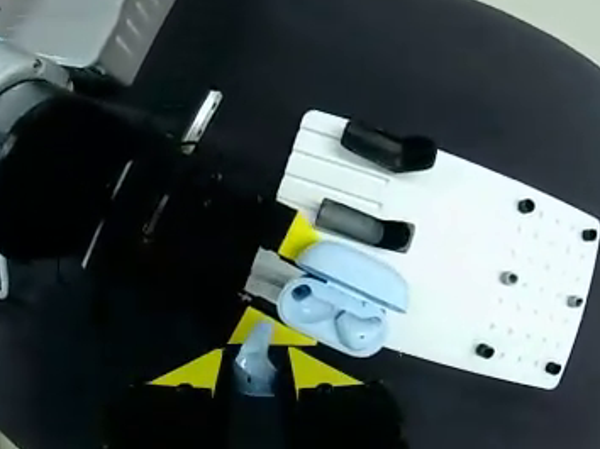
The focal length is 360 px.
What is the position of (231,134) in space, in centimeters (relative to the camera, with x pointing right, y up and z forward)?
(-5.6, 7.5, 28.9)

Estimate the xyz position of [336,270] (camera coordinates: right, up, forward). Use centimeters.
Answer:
(1.3, -1.7, 13.1)

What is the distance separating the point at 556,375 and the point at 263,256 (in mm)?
286

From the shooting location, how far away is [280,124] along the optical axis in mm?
287

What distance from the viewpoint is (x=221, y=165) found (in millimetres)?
287

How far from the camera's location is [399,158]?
247 mm

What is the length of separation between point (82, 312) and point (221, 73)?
25.7 cm

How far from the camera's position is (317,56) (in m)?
0.291

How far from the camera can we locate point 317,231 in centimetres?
27.0

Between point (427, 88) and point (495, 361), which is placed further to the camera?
point (427, 88)

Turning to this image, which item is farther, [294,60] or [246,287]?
[294,60]

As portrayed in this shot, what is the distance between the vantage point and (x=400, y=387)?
0.847 ft

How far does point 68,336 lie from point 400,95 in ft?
1.240

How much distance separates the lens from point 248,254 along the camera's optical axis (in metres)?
0.272

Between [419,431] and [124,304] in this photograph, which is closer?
[419,431]

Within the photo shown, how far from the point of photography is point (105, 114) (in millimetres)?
121

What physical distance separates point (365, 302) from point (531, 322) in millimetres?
206

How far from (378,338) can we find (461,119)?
219 millimetres

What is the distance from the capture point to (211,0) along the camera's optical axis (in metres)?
0.307

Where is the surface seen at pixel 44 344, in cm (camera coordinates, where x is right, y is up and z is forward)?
(-25.9, -12.6, 28.5)

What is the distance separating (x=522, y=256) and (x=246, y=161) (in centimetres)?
24.2
